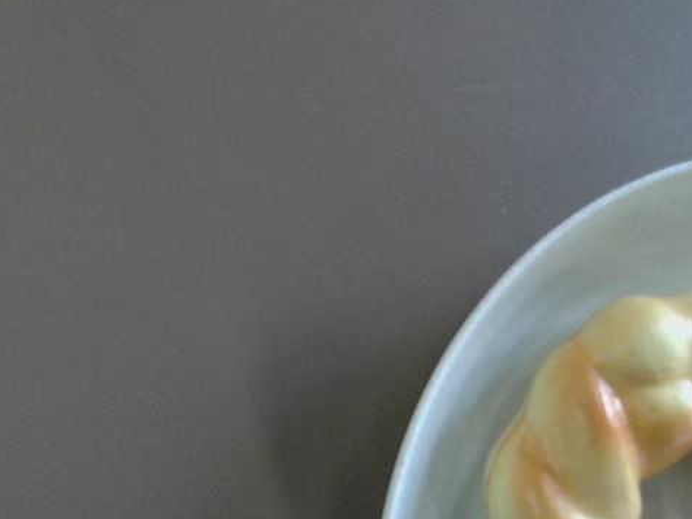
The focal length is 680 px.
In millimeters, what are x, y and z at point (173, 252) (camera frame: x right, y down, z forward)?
(-43, -2, 168)

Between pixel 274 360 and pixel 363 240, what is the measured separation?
38mm

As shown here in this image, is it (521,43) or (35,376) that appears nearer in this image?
(35,376)

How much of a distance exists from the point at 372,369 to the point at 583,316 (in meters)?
0.055

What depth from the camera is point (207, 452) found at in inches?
6.44

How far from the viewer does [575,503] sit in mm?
146

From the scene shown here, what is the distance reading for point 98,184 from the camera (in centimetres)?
16.8

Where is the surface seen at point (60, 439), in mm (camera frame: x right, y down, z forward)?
(-67, 42, 159)

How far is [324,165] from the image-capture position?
17.6 cm

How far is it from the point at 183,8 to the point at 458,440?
0.421 feet

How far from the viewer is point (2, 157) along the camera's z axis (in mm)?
165

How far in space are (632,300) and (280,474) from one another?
9.5cm

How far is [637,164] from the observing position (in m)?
0.188

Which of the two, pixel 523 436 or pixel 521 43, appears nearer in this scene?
pixel 523 436

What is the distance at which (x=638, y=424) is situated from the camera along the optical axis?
0.151 meters

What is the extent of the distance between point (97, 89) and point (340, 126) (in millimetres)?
61

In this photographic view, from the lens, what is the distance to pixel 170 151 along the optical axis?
17.1cm

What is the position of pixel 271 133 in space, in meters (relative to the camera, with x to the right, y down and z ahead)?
(-0.019, -0.032, 0.175)

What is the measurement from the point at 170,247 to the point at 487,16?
0.105 m

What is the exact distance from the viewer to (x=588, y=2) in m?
0.192

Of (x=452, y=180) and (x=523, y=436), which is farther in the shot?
(x=452, y=180)
